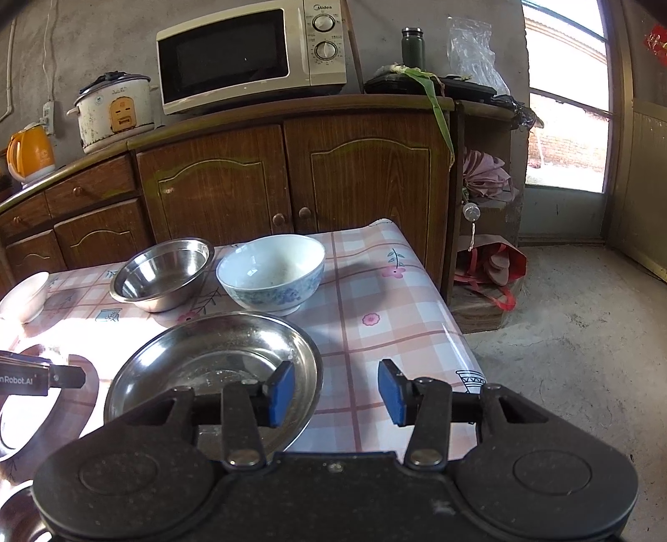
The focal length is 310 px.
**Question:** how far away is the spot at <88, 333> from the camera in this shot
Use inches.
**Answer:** 14.0 in

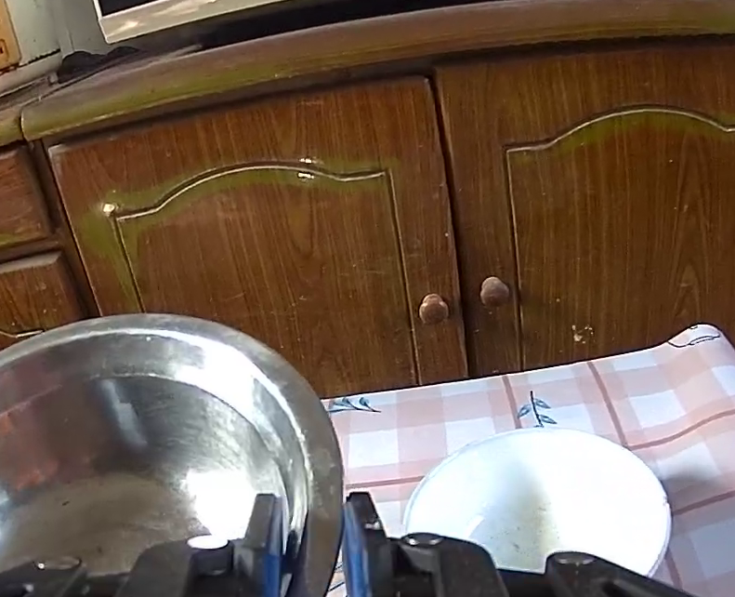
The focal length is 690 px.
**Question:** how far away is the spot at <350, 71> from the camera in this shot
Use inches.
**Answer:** 23.0 in

